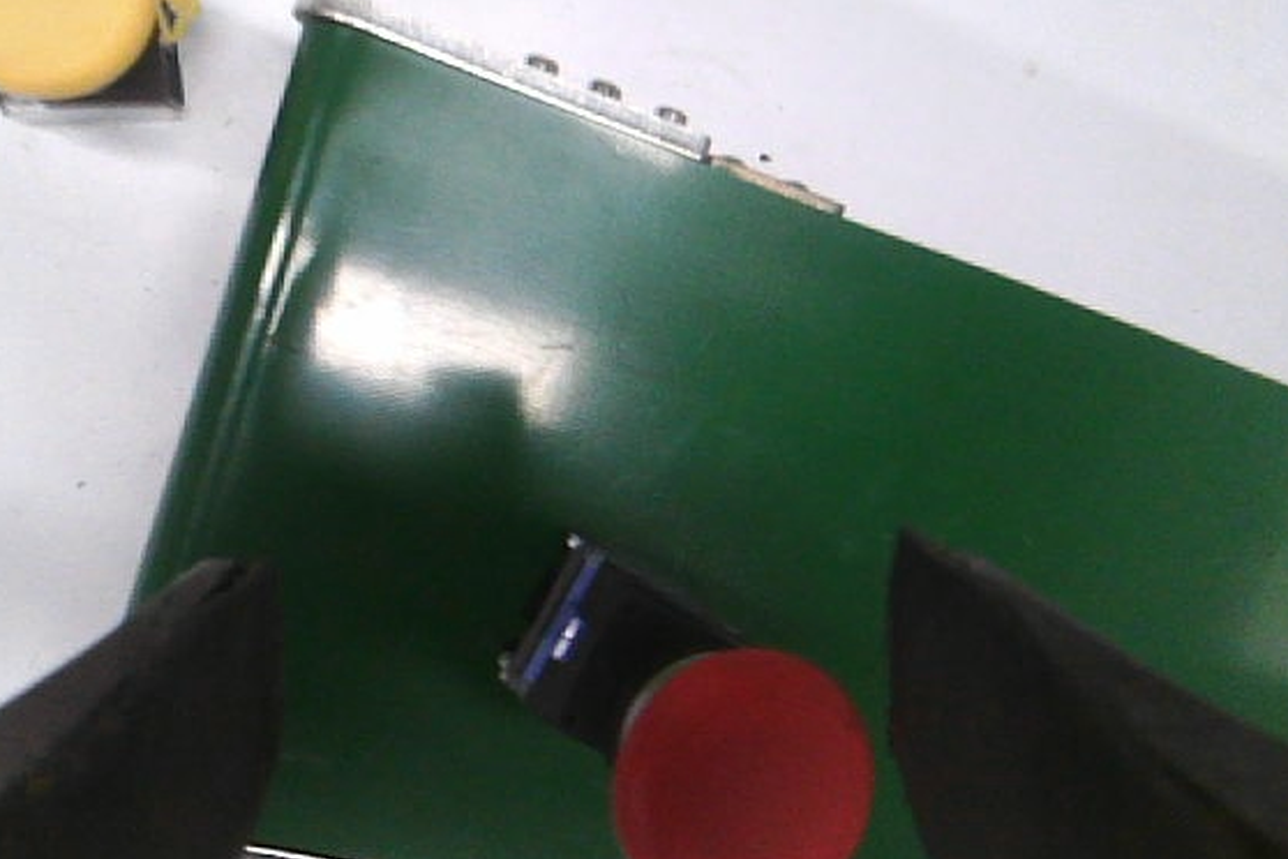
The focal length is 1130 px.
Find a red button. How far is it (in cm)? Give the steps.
Location: (746, 756)
Endpoints: (615, 786), (871, 786)
Apparent size = 871 - 615 = 256 px
True size ≈ 3.8 cm
Depth = focal length × true size / apparent size = 1130 × 3.8 / 256 = 16.8 cm
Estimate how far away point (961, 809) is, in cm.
10.4
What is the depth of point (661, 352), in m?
0.23
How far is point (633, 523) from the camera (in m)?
0.23
